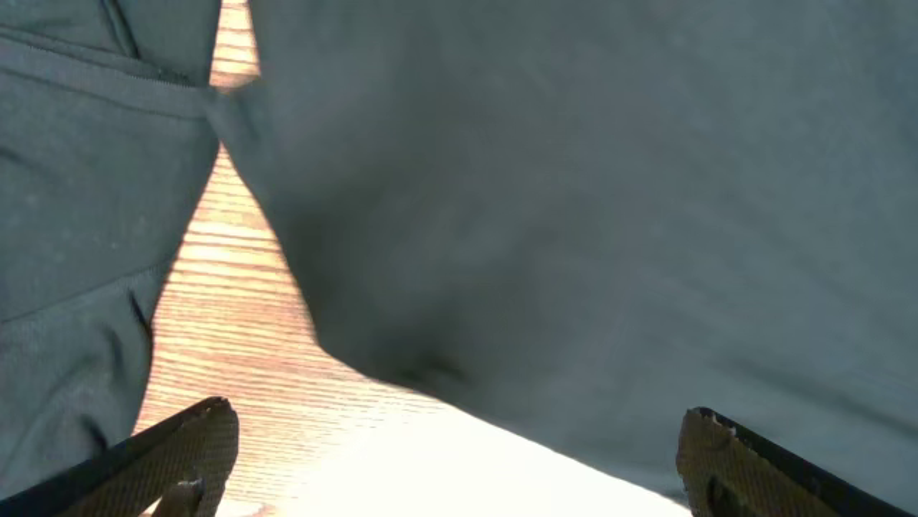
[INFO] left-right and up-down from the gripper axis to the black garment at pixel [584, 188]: Right 2.5 inches / up 0.0 inches
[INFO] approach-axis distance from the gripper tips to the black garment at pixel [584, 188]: 6.1 inches
